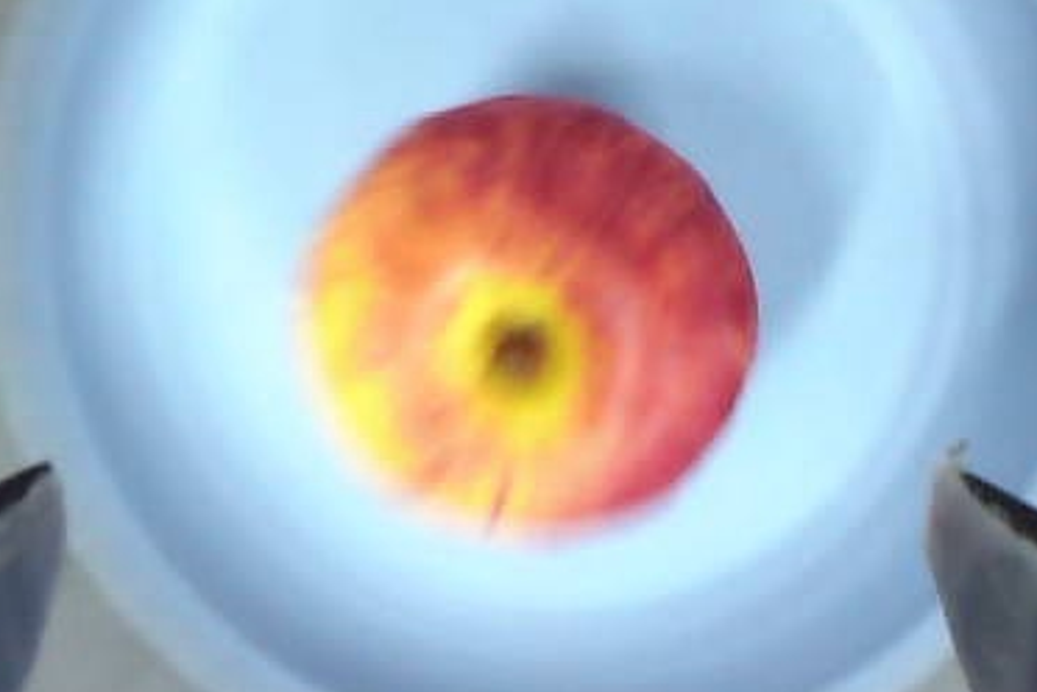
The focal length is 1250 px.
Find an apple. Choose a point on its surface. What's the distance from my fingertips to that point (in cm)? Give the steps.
Where the fingertips would meet: pixel (511, 498), depth: about 13.4 cm
Apple: pixel (531, 294), depth: about 18.2 cm
Ahead = object depth - fingertip depth = 18.2 - 13.4 = 4.8 cm
Right of the fingertips: about 0.3 cm
Down from the fingertips: about -2.0 cm
Total distance = sqrt(ahead^2 + right^2 + down^2) = sqrt(4.8^2 + 0.3^2 + (-2.0)^2) = 5.2 cm
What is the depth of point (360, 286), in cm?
18.6
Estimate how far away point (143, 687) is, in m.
0.26
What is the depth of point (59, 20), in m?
0.23
